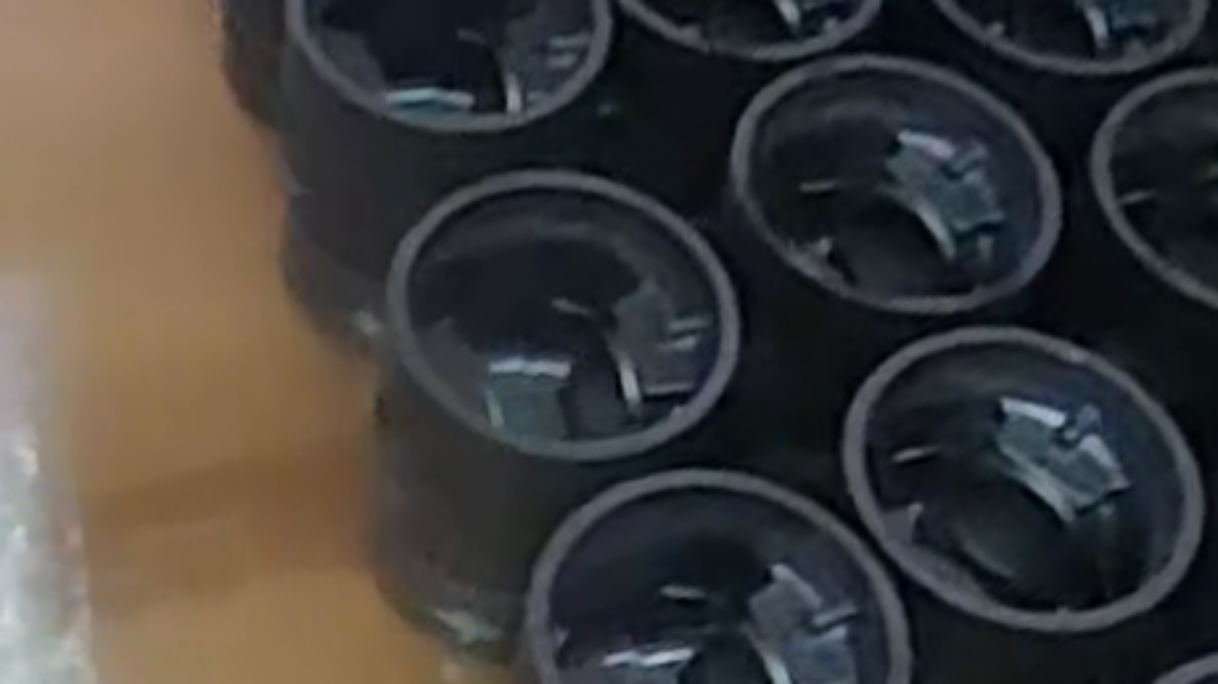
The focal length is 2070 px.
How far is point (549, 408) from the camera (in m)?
0.533
